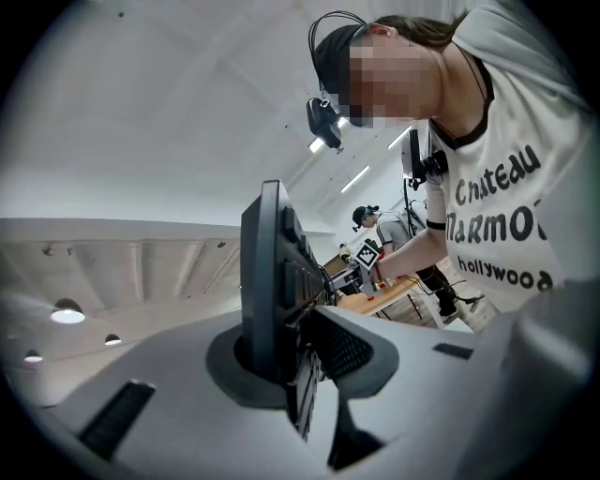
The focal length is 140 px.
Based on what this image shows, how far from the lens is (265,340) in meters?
0.055

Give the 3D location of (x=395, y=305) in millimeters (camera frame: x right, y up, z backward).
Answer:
(1493, -1044, -1778)

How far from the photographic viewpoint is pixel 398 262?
37.7 centimetres

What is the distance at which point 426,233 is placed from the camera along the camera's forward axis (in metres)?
0.334

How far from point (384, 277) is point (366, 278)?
0.241 ft

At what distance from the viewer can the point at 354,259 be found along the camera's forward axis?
413 mm

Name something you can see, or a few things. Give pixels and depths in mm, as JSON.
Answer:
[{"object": "keyboard", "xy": [266, 282], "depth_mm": 57}]

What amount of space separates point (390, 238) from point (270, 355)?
124.6cm

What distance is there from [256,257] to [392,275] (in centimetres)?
47.7

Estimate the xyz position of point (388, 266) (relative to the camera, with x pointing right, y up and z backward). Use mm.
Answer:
(286, -94, -393)

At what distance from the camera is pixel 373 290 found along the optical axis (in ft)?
1.263

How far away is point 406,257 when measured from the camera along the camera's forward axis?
364mm

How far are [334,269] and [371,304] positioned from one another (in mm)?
3162

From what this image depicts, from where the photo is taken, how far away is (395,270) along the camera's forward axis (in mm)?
385

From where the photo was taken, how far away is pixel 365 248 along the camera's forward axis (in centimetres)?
41.3
